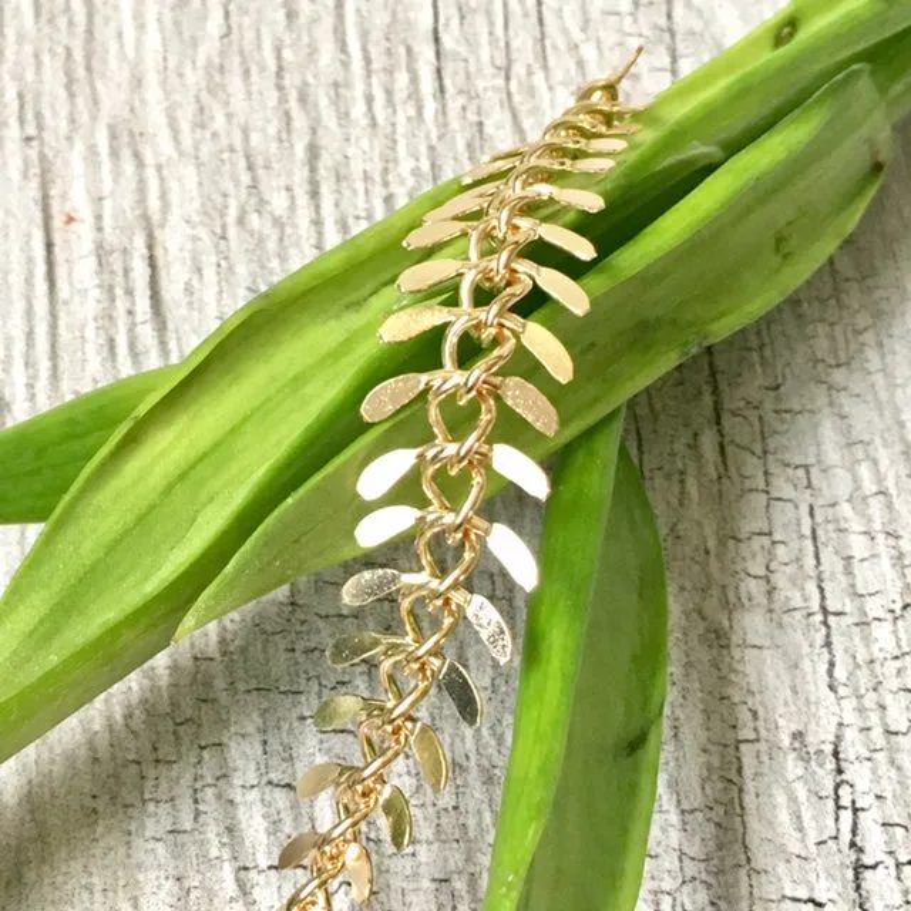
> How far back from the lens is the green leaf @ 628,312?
6.3 inches
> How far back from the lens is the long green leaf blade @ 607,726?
6.0 inches
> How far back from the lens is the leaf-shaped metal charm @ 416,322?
6.0 inches
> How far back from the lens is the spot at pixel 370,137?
8.2 inches
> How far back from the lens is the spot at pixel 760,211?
6.5 inches
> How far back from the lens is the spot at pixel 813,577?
6.9 inches
